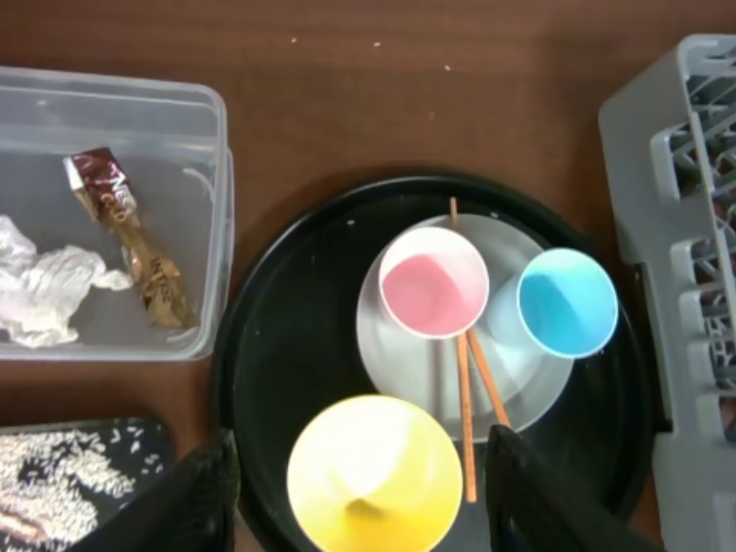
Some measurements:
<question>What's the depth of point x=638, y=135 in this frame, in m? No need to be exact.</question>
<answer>0.44</answer>
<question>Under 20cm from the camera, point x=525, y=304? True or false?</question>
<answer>false</answer>
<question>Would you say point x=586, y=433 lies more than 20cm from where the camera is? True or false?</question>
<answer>true</answer>
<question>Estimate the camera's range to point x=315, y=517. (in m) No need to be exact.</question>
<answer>0.35</answer>
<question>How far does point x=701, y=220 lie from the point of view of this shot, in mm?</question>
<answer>377</answer>
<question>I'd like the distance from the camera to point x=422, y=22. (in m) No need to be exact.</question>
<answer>0.49</answer>
